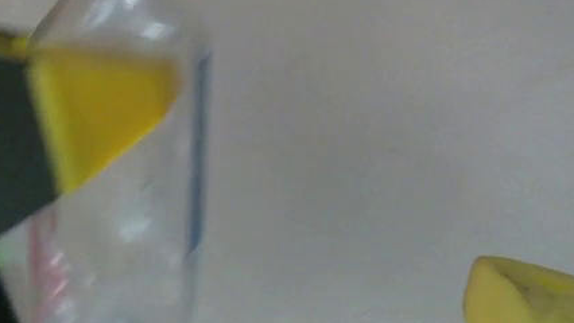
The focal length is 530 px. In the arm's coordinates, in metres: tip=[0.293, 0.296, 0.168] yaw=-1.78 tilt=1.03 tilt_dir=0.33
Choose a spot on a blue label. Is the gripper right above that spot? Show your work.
Blue label: pixel (206, 63)
Spot straight below the gripper: (481, 285)
Gap right in the image ≈ -0.144 m
Gap up in the image ≈ 0.133 m
Image right, in the arm's axes = (cos(yaw), sin(yaw)) = (cos(-1.78), sin(-1.78)) = (-0.208, -0.978)
Image up, in the arm's axes = (-sin(yaw), cos(yaw)) = (0.978, -0.208)
Move = gap right · image right + gap up · image up = -0.144 · (-0.208, -0.978) + 0.133 · (0.978, -0.208) = (0.160, 0.113) m
New position = tip + move = (0.293, 0.296) + (0.160, 0.113) = (0.453, 0.409) m
Distance to move = √(0.160² + 0.113²) = 0.196 m
Lined up (within 0.02 m)? 0.196 ≥ 0.02, so no
